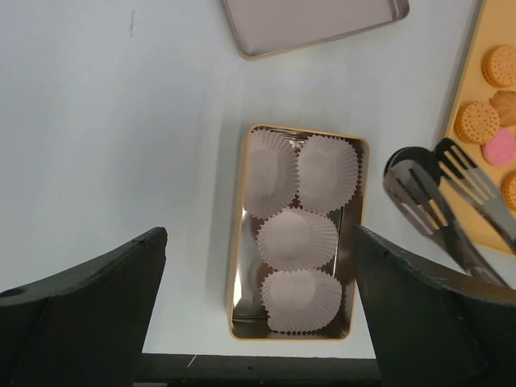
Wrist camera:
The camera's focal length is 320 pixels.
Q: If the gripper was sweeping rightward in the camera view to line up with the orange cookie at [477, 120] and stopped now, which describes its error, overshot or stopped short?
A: stopped short
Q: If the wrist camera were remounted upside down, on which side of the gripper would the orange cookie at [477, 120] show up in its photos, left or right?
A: left
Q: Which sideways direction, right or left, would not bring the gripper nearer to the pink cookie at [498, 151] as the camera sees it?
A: left
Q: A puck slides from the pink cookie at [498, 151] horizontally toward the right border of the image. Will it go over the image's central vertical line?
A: no
